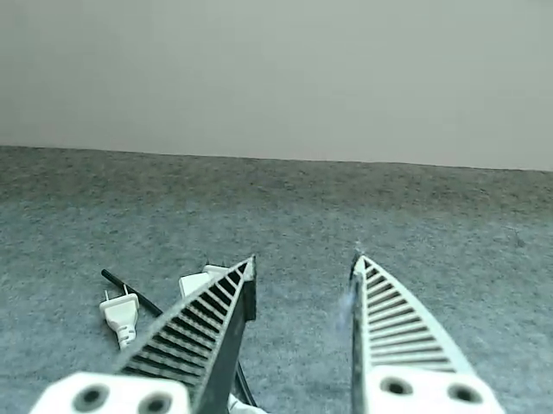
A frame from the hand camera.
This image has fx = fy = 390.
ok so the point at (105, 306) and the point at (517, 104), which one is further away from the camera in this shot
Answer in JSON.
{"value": "point at (517, 104)"}
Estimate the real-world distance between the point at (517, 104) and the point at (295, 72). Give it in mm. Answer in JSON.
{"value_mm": 250}
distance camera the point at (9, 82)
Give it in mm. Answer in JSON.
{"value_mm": 415}
